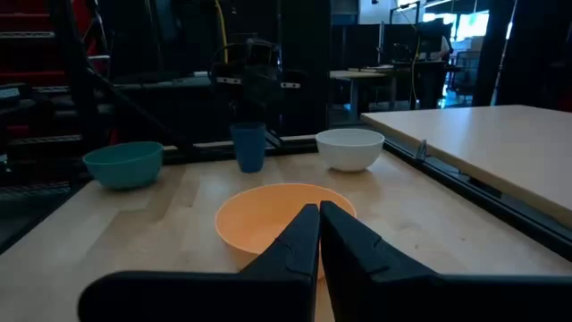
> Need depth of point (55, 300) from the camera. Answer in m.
0.318
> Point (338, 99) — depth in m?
4.049
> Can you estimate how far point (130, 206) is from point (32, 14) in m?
1.697
